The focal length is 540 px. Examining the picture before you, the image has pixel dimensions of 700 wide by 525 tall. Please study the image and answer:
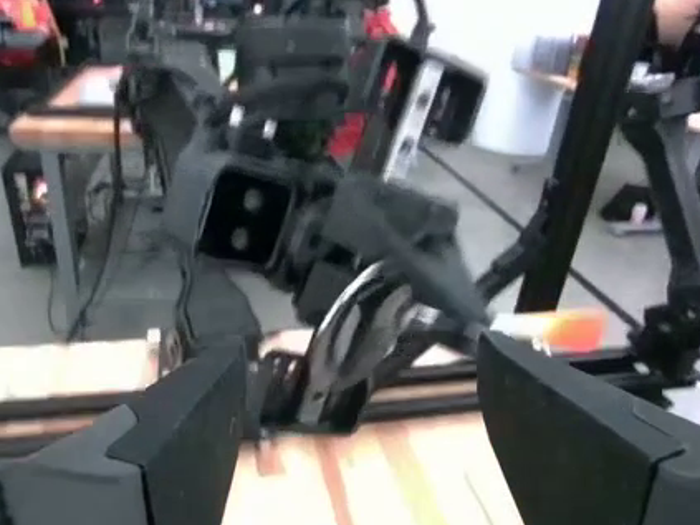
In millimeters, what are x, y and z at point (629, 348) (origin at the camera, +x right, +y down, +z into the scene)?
(402, 125, 803)

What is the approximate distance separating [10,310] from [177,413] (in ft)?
8.140

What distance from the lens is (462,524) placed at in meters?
0.534

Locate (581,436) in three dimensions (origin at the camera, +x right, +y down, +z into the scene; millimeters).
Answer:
(31, 23, 73)

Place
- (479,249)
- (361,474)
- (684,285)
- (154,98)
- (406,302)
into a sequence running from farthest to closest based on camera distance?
(479,249) → (684,285) → (361,474) → (154,98) → (406,302)

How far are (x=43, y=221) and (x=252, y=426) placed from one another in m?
2.149

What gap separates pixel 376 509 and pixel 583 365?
0.385 metres

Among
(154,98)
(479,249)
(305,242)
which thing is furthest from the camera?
(479,249)

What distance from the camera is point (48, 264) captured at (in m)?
2.395

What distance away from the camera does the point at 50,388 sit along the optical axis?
2.029 ft

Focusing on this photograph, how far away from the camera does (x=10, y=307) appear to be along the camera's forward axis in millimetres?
2138

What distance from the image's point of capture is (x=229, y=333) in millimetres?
512

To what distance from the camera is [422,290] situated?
20.0 centimetres

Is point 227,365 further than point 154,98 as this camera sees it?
No

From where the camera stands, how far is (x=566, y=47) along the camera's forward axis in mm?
4035

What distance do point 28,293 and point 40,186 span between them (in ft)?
1.553

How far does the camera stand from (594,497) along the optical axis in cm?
7.1

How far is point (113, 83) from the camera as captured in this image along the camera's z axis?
7.005 ft

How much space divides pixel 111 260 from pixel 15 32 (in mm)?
2206

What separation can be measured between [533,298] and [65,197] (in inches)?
58.79

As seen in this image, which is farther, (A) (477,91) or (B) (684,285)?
(B) (684,285)

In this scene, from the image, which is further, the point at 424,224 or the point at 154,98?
the point at 154,98

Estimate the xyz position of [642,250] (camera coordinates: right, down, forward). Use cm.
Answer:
(181.1, -7.2, 345.9)
